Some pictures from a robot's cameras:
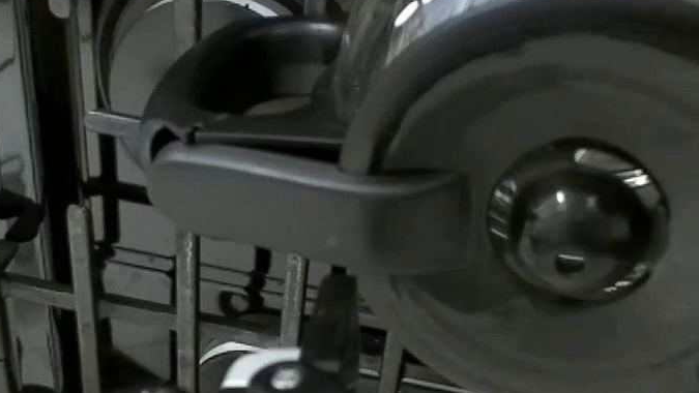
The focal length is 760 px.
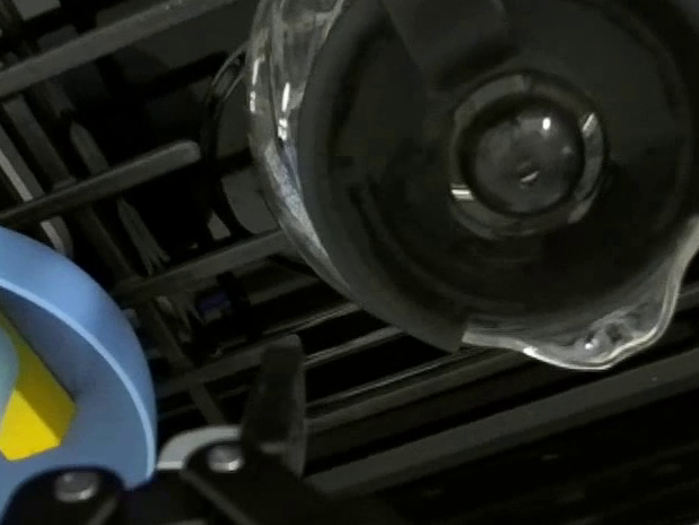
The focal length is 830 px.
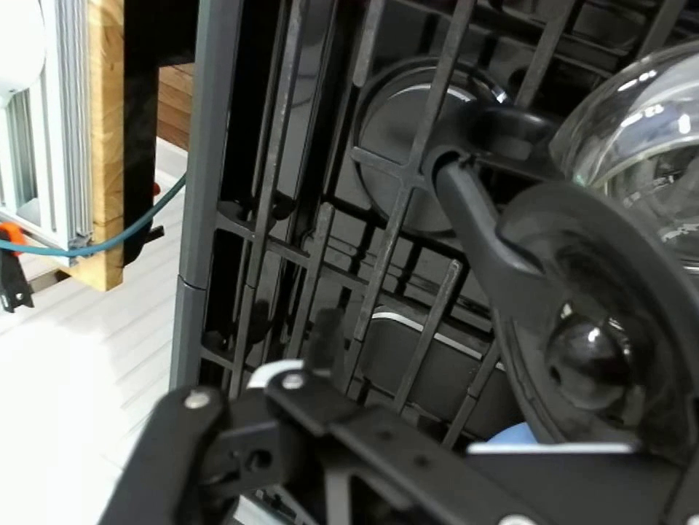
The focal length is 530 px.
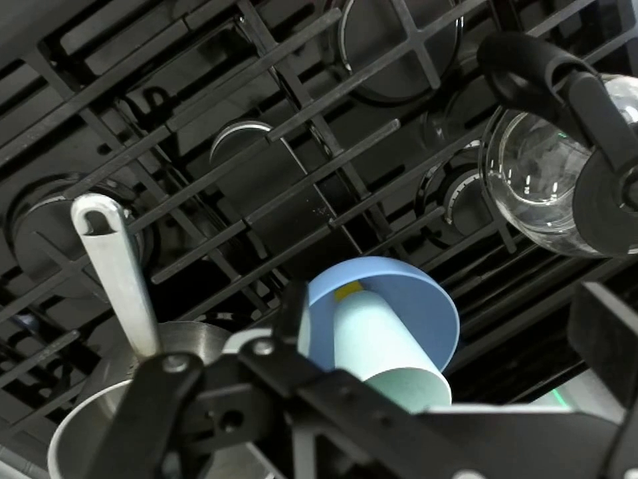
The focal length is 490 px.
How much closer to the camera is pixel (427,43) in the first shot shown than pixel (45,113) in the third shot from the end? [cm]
19.4
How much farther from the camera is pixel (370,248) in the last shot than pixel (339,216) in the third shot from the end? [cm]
28.6
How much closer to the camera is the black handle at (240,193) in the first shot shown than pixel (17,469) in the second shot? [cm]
20.4
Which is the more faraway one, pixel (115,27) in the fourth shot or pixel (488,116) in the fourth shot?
pixel (488,116) in the fourth shot
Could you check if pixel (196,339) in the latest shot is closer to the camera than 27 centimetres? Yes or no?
No.
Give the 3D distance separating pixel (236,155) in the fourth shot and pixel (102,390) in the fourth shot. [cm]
21.5
